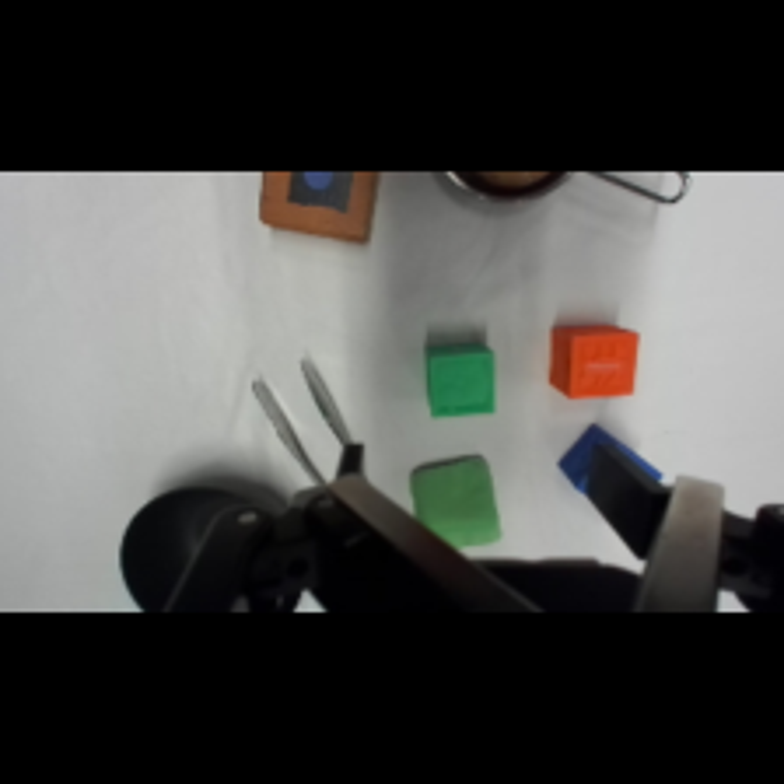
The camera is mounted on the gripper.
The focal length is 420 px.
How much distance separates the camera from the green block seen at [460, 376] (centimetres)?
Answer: 37.1 cm
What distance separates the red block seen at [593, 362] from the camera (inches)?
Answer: 14.3 in
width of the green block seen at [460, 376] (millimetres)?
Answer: 55 mm
